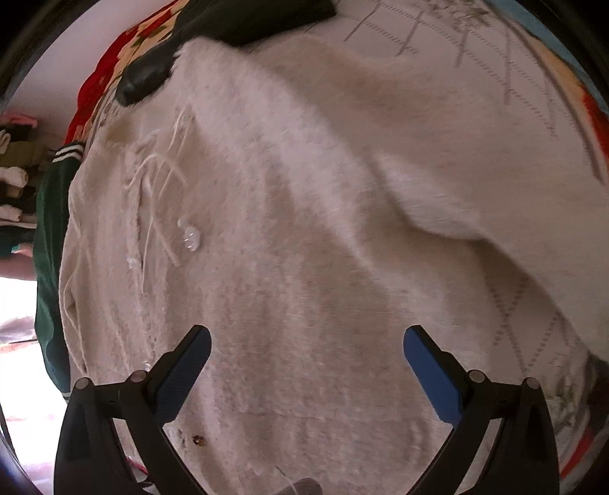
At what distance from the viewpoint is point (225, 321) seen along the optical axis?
0.16 meters

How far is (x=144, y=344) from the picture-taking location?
180mm

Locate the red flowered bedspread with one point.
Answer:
(110,72)

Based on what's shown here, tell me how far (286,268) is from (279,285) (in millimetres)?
12

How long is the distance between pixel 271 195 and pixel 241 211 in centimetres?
2.7

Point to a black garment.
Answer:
(236,23)

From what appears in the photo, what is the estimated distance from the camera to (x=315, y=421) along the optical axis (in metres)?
0.13

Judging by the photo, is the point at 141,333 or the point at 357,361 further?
the point at 141,333

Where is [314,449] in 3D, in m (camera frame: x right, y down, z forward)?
(0.004, 0.140, 0.130)

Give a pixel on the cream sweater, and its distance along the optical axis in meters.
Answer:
[304, 236], 0.153 meters

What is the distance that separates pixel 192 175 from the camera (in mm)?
180

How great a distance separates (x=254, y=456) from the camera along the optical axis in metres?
0.14

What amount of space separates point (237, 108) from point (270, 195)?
89 millimetres

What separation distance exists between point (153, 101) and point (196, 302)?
0.854 ft

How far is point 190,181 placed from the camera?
180mm

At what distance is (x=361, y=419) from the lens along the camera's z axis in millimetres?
125

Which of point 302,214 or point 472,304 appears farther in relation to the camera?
point 302,214

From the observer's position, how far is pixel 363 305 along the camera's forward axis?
139 mm

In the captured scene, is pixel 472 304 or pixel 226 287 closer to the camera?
pixel 472 304

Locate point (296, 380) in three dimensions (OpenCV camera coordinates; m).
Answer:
(-0.009, 0.080, 0.139)
